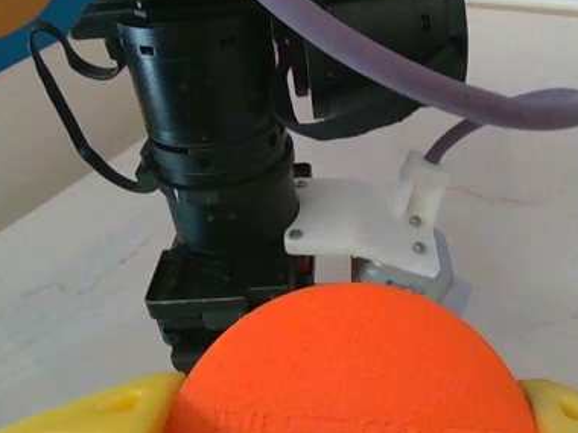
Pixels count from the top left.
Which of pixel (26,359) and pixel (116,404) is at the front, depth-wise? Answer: pixel (116,404)
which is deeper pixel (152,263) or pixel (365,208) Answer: pixel (152,263)
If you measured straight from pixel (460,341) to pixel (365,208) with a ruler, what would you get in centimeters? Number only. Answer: 19.5
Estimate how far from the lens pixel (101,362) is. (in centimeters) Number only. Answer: 46.2
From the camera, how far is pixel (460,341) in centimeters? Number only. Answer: 8.0
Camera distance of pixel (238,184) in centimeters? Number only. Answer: 23.9
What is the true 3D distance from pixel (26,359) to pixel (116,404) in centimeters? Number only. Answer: 46.0
